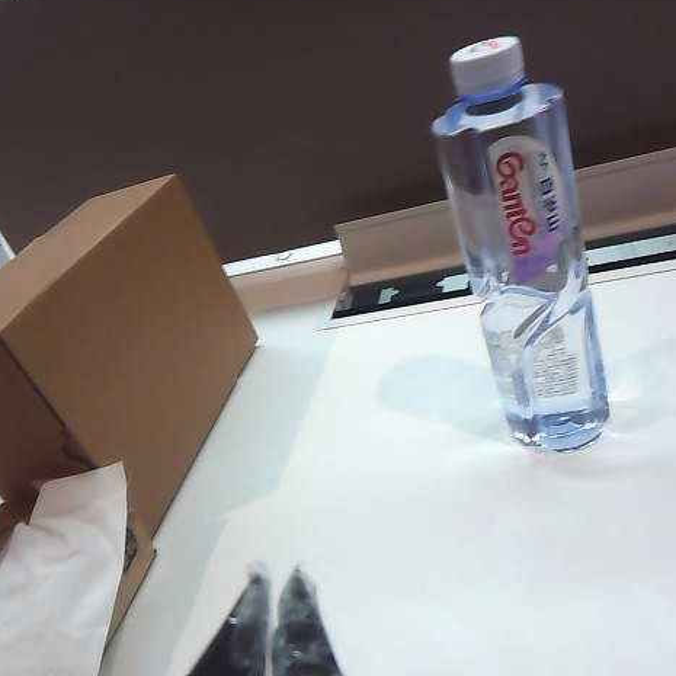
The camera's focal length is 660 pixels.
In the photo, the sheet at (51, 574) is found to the left of the gripper.
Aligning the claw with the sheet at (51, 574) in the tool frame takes 6.0 inches left and 8.6 inches down.
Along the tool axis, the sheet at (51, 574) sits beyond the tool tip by 6.6 inches.
